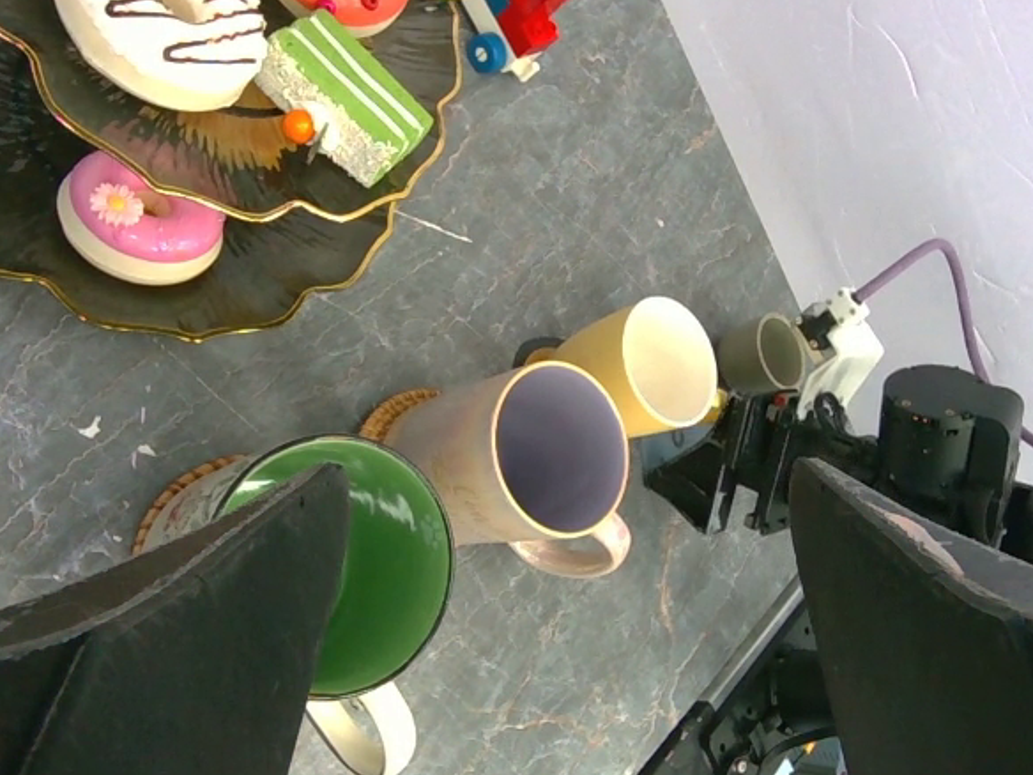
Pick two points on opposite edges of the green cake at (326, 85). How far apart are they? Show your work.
Actual size: about 6.7 cm
Edges: (273, 32), (400, 160)
Size in the image = sqrt((400 - 273)^2 + (160 - 32)^2) = 180 px
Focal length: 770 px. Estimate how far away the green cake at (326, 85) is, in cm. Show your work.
Depth = focal length * actual size / size in the image = 770 * 6.7 / 180 = 28.7 cm
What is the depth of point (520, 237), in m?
0.549
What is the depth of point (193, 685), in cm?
8.8
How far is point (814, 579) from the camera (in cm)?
13.2
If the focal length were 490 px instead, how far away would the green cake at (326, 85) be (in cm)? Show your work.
Depth = focal length * actual size / size in the image = 490 * 6.7 / 180 = 18.2 cm
